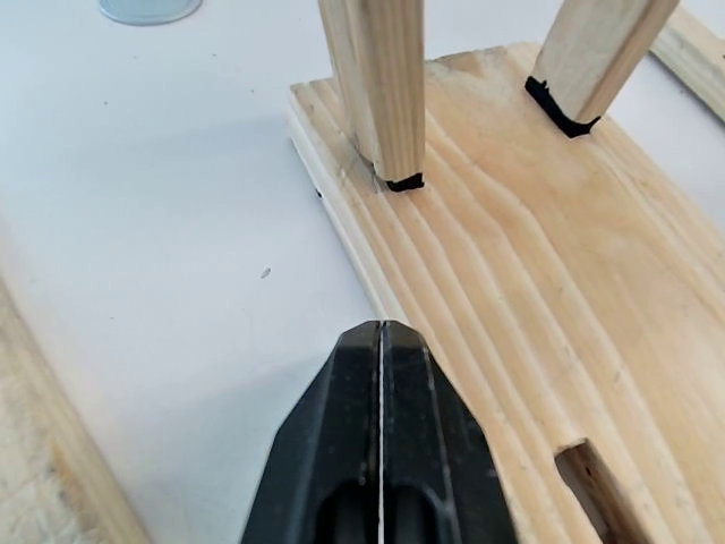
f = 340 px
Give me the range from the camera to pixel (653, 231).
12.4 centimeters, roughly.

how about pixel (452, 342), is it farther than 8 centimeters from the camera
yes

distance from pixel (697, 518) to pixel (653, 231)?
roughly 9.1 centimeters

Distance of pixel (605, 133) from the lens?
Its depth is about 14.5 centimeters.

